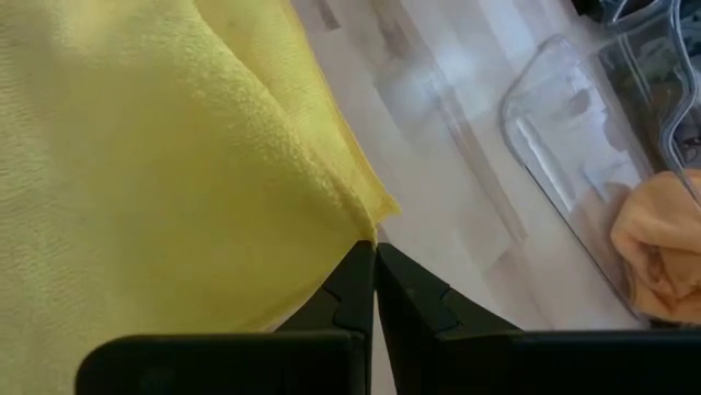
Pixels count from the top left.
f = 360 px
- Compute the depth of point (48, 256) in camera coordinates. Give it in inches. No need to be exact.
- 5in
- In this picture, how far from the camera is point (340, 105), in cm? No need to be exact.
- 19cm
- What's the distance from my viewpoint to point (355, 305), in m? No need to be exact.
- 0.07m
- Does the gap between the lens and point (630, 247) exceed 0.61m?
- nope
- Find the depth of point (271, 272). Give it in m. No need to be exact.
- 0.16m
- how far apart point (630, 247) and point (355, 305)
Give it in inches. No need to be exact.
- 12in
